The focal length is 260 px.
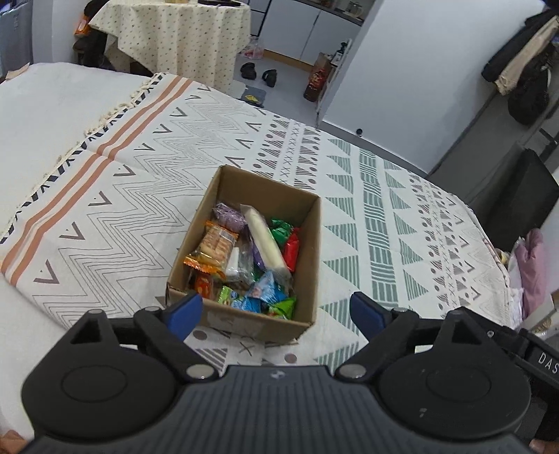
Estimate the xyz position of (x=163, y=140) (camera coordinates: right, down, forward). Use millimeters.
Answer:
(-249, -203, 509)

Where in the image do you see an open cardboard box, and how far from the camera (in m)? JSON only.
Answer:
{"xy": [311, 251], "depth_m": 0.333}

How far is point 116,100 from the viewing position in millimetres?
536

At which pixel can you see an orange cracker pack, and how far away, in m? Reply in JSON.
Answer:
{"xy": [213, 248], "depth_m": 0.301}

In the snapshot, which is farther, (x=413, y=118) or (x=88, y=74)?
(x=413, y=118)

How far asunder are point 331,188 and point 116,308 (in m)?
0.482

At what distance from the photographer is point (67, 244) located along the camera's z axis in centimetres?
29.3

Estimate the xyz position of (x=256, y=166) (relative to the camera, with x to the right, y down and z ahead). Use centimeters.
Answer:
(-4.2, -14.0, 54.1)

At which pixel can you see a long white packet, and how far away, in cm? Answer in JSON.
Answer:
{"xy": [264, 241], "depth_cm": 35.1}

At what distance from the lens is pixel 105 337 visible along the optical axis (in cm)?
6.7

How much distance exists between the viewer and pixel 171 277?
9.20 inches

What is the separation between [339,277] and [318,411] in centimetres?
39.2

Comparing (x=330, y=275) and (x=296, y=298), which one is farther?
(x=330, y=275)

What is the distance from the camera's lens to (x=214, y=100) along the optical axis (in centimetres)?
64.9

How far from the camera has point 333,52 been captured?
2.142 m

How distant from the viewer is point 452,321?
77 millimetres

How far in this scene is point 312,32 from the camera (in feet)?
6.606

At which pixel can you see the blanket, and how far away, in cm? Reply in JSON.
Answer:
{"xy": [105, 210], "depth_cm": 36.0}

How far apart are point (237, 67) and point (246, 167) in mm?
1934

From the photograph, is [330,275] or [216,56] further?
[216,56]

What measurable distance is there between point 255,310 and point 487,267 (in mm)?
681
